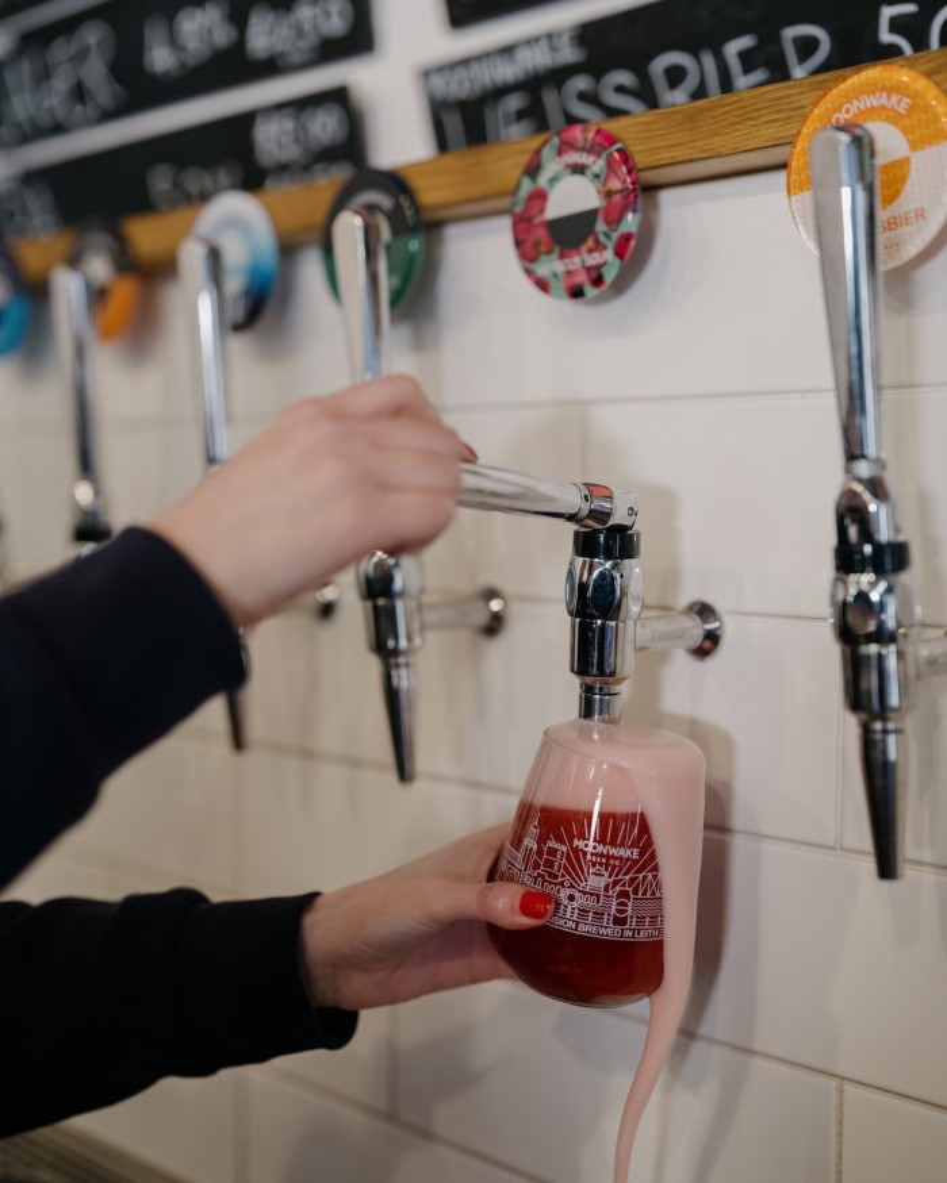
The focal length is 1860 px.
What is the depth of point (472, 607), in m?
1.047
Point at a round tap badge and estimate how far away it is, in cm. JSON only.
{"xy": [576, 212], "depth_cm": 96.8}
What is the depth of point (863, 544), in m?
0.803
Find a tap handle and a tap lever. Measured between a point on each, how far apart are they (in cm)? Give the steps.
Tap handle: at (380, 569), depth ~ 95.1 cm
Tap lever: at (210, 384), depth ~ 108.8 cm
Gap across the image ~ 15.3 cm
Depth gap = 108.8 - 95.1 = 13.7 cm
Distance = sqrt(gap across the image**2 + depth gap**2) = sqrt(15.3**2 + 13.7**2) = 20.5 cm
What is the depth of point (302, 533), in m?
0.753
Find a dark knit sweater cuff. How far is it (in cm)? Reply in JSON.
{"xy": [249, 984], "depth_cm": 97.6}
